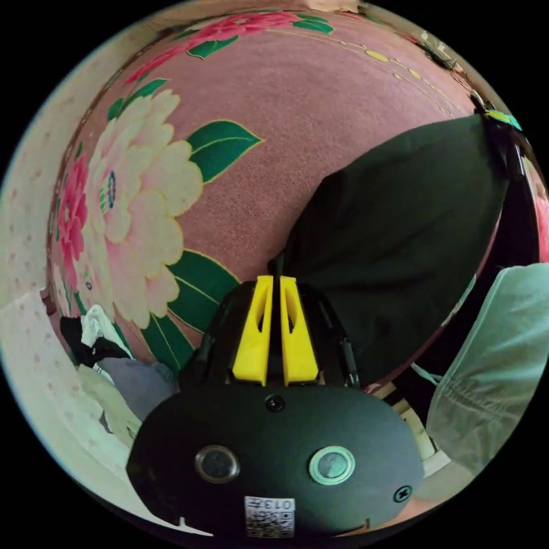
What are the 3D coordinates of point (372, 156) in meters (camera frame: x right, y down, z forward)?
(0.104, -0.134, 0.127)

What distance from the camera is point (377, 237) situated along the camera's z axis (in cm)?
14.2

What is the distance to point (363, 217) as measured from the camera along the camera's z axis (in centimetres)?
14.2

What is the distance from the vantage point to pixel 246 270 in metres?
0.18

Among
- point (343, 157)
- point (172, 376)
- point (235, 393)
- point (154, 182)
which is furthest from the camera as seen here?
point (172, 376)

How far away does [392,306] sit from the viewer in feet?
0.51

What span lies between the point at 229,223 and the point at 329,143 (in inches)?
5.69

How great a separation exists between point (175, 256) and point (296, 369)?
0.20 meters

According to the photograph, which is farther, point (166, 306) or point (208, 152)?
point (166, 306)

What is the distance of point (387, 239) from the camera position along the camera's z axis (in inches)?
5.55

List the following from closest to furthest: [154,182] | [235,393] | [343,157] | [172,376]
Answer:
[235,393], [343,157], [154,182], [172,376]

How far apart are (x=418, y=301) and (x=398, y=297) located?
36 millimetres

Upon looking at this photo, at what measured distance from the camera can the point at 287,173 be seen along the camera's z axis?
0.15 meters

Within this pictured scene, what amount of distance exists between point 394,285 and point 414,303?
0.148 feet

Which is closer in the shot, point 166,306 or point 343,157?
point 343,157

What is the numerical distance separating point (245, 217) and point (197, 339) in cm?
18.4

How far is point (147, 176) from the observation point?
0.17 metres

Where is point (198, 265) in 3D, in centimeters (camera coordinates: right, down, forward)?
(-9.7, -1.7, 18.6)

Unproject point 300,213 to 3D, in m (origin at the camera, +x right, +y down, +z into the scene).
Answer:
(0.025, -0.069, 0.158)

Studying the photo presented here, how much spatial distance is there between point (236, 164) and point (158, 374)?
0.34m

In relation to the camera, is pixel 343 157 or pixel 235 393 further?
pixel 343 157

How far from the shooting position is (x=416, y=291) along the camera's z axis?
151 mm

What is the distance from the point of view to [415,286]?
0.494 feet
